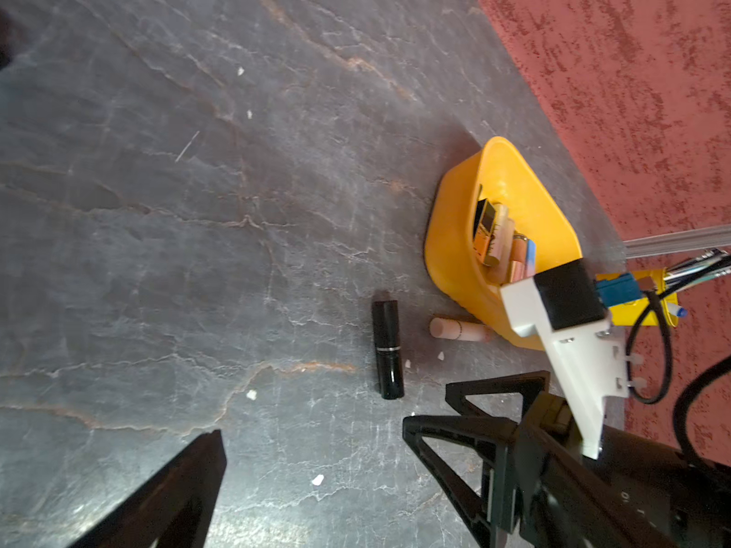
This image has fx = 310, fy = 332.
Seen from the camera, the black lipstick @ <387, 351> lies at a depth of 25.4 centimeters.
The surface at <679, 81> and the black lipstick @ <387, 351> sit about 63.6 centimeters from each other.
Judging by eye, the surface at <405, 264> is 30.0 centimeters from the camera.
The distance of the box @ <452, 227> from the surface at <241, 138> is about 18.3 centimeters.
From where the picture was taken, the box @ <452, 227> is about 27.8 centimeters away.
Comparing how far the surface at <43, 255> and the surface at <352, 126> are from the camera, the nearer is the surface at <43, 255>.
